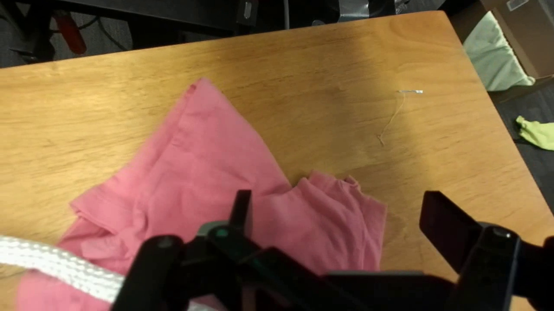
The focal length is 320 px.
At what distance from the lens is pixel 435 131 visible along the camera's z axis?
29.8 cm

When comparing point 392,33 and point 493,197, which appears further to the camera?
point 392,33

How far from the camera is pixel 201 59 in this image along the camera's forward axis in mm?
264

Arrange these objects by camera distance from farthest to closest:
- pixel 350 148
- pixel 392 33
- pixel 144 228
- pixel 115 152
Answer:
pixel 392 33 → pixel 350 148 → pixel 115 152 → pixel 144 228

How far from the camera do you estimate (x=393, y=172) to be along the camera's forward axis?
27.5 centimetres

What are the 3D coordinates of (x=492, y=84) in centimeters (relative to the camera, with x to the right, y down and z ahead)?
(93.9, -32.1, 139.2)

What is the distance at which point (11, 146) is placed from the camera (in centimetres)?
21.2

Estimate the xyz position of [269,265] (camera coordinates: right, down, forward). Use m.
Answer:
(-0.002, 0.031, 0.090)

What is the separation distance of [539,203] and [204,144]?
31.5 centimetres

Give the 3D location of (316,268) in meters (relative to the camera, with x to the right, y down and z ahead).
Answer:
(0.022, 0.065, 0.187)

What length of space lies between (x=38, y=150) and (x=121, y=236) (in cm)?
9.2

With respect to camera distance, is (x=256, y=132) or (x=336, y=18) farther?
(x=336, y=18)

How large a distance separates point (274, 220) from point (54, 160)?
0.510 ft

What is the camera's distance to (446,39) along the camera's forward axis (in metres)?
0.339

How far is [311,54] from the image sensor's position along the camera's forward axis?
0.292 metres

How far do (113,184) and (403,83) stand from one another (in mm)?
267

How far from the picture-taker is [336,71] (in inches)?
11.55

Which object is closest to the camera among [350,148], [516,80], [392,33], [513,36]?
[350,148]

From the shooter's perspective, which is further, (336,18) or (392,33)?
(336,18)

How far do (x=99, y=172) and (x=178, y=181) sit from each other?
55 millimetres

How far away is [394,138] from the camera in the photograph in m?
0.286

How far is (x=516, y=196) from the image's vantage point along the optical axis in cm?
29.8

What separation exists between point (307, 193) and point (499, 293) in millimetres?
142
